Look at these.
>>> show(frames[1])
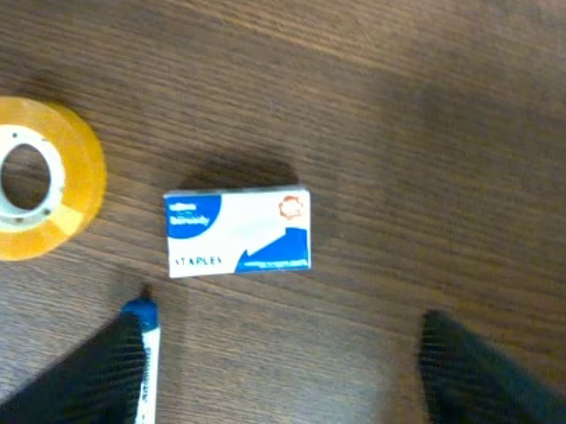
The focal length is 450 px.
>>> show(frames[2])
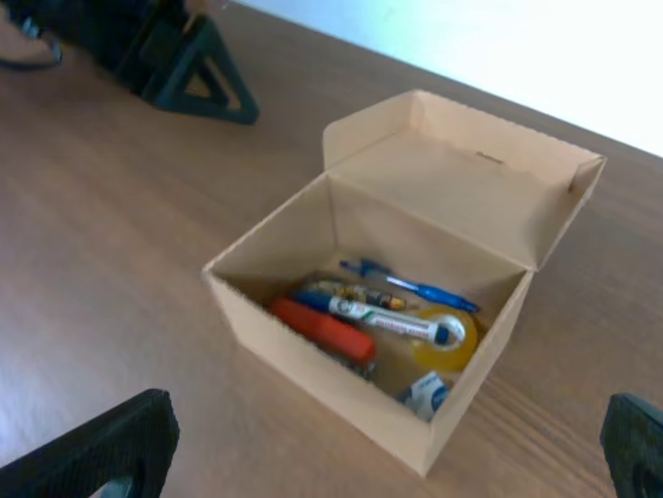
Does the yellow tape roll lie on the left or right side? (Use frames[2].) Right.
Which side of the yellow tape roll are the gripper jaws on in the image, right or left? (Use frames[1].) Right.
